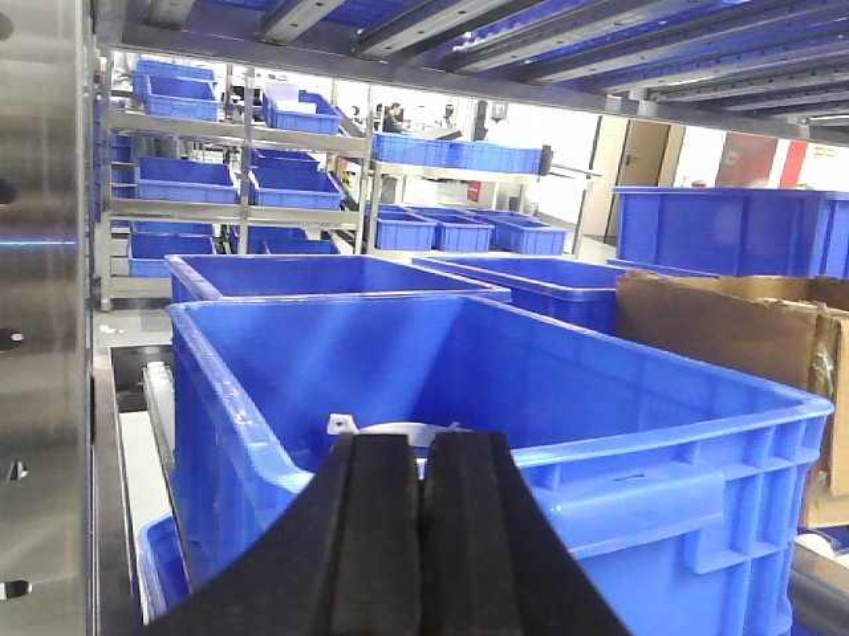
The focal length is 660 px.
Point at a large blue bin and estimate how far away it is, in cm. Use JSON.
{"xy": [293, 278], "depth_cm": 107.8}
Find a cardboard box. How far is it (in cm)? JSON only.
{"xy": [776, 327], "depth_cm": 61.8}
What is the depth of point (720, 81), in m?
1.057
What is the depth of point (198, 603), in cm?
7.1
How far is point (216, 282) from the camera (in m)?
1.038
